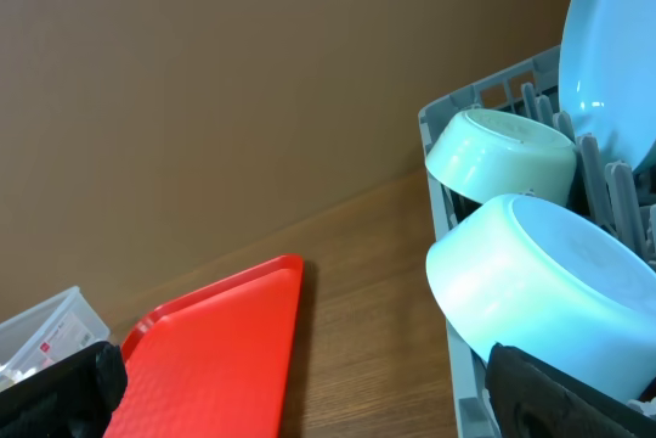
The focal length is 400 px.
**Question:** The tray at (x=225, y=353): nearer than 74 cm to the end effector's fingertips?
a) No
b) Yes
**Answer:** b

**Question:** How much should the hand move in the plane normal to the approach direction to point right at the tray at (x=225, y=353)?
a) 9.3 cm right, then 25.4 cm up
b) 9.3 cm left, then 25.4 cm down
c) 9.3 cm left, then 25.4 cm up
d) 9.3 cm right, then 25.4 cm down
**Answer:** b

